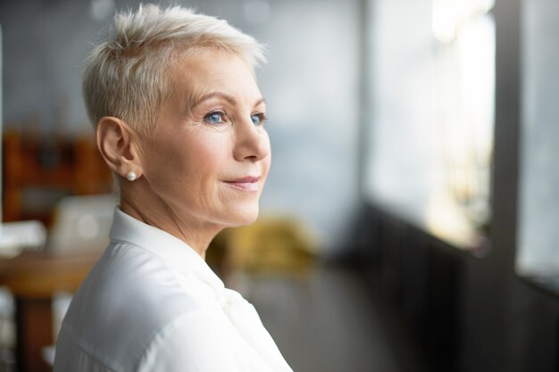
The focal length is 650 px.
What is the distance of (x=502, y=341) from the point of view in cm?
326

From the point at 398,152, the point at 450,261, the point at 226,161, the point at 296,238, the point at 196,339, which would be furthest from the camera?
the point at 398,152

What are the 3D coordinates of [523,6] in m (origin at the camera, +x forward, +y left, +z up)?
(3.02, -1.13, 0.83)

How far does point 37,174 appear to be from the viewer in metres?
7.79

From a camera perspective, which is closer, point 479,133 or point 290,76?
point 479,133

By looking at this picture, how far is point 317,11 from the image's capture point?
8.44 metres

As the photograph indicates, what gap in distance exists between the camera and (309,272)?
255 inches

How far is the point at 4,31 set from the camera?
26.5 feet

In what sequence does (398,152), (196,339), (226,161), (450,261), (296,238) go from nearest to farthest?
(196,339) < (226,161) < (450,261) < (296,238) < (398,152)

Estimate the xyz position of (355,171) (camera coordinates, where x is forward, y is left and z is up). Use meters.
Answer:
(8.52, -0.99, 0.19)

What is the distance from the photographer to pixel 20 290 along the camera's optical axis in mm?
3244

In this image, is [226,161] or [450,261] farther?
[450,261]

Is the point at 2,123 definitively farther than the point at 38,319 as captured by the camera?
Yes

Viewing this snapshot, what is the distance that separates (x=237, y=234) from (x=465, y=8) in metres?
2.75

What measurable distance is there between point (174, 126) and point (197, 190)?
8 cm

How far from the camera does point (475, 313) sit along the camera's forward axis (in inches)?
148

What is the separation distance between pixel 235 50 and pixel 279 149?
7.65 meters

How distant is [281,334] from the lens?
5285 mm

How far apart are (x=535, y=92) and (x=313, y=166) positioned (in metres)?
5.59

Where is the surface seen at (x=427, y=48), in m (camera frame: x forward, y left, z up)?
(6.93, -1.57, 1.46)

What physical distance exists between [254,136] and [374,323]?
16.4ft

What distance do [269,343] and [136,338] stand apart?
0.58 ft

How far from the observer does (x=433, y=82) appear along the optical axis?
22.0 feet
